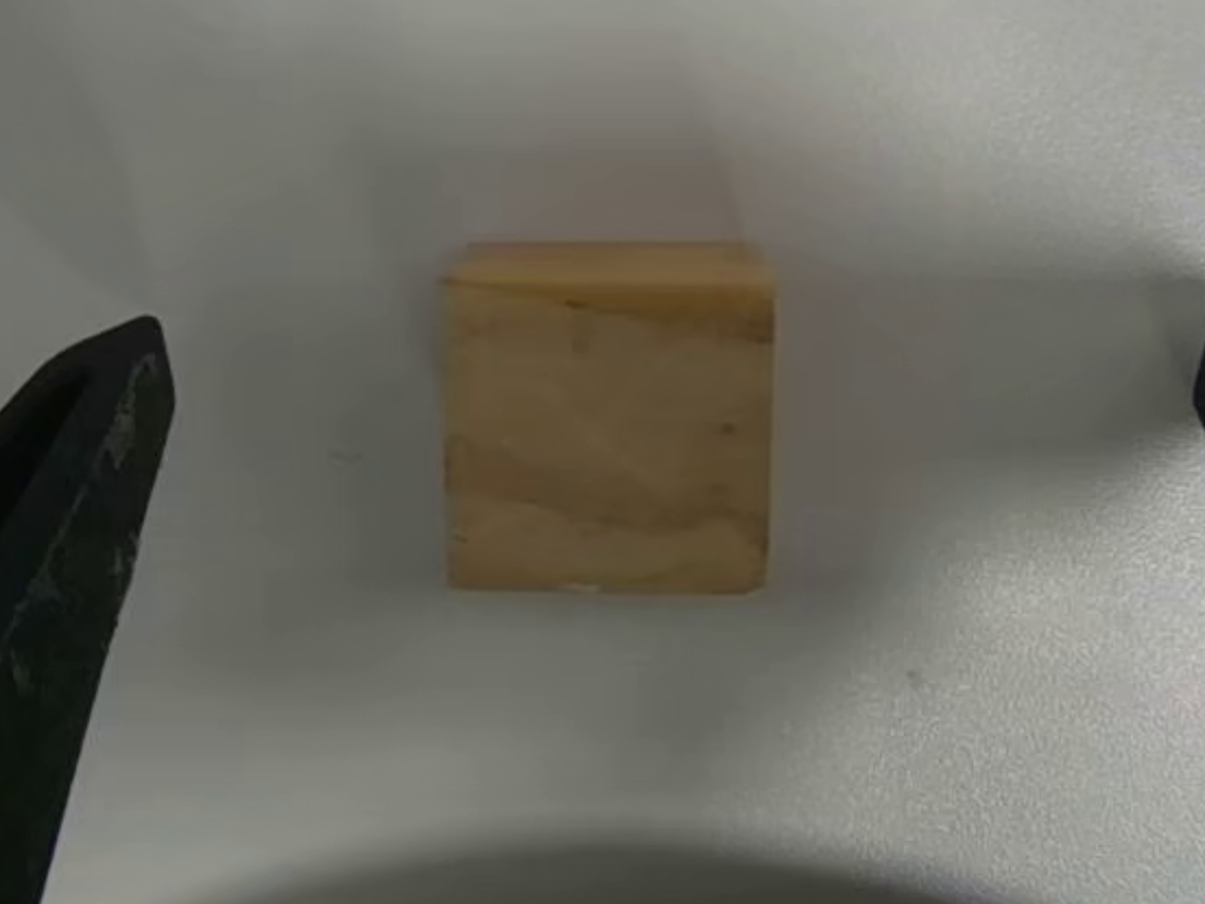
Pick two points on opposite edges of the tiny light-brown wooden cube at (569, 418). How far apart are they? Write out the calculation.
True size ≈ 2.5 cm
Endpoints: (442, 418), (773, 418)
Size in pixels = 773 - 442 = 331 px
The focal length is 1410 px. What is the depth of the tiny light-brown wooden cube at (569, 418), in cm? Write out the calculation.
Depth = focal length * true size / size in pixels = 1410 * 2.5 / 331 = 10.6 cm
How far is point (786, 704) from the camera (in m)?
0.142
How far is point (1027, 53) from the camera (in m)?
0.126
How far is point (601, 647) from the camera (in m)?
0.141
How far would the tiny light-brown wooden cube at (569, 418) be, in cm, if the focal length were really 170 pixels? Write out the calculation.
Depth = focal length * true size / size in pixels = 170 * 2.5 / 331 = 1.3 cm
